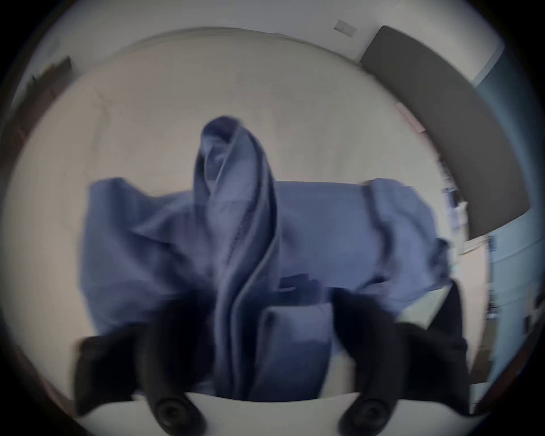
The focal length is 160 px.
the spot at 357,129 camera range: 0.242 m
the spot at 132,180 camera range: 0.111 m
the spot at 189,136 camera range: 0.143 m
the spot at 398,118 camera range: 0.411 m
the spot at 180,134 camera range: 0.142 m
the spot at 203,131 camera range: 0.147 m
